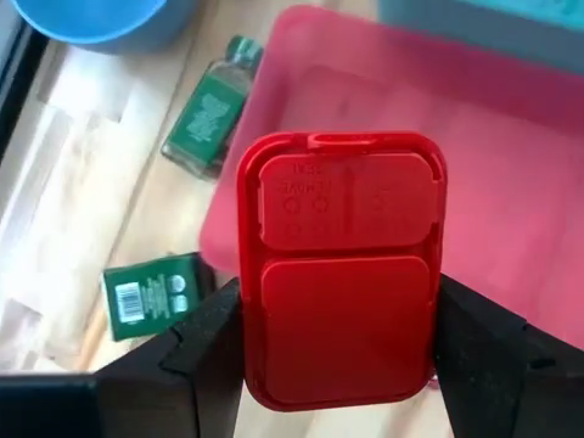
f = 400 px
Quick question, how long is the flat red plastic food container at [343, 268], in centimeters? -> 6.5 centimeters.
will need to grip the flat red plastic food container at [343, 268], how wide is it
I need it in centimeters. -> 4.5 centimeters.
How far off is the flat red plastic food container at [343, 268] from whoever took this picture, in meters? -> 0.087 meters.
